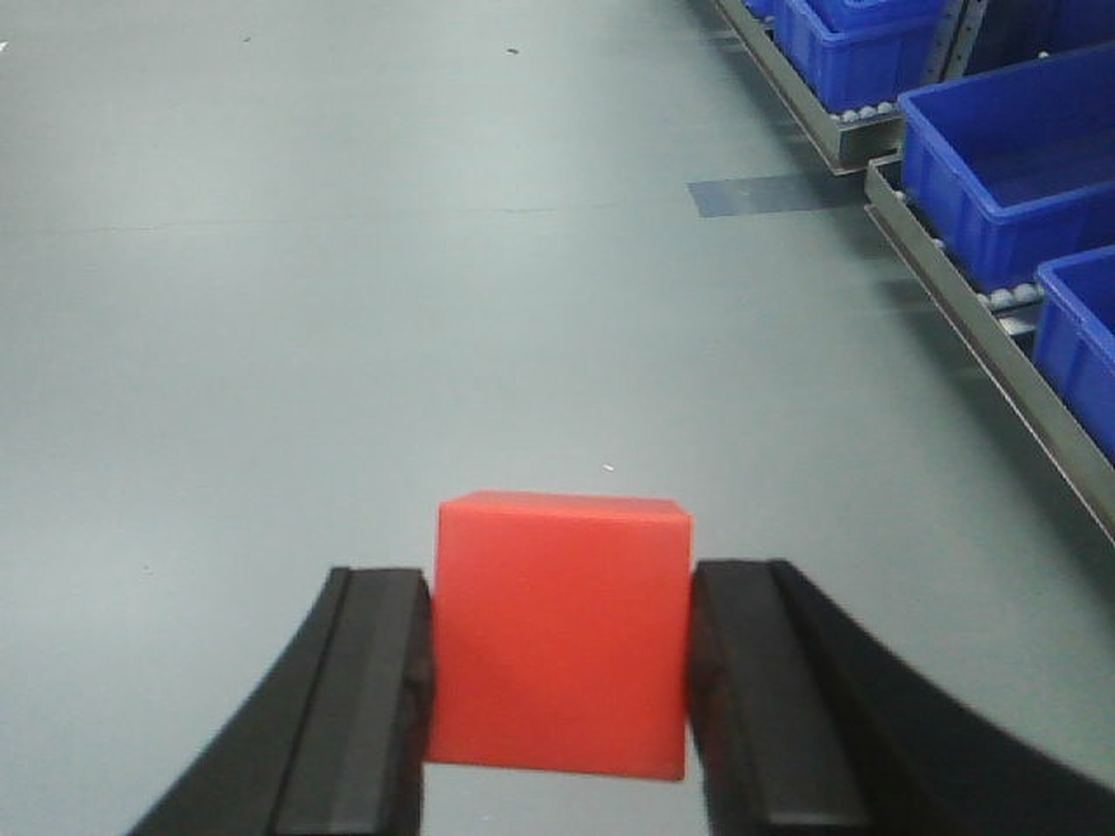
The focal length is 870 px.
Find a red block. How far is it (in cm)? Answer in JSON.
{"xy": [560, 591], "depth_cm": 11.5}
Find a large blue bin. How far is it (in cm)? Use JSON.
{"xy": [1007, 166], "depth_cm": 184.3}
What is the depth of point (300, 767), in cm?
8.1
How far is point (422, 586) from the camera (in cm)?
11.1
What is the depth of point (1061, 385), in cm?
132.4
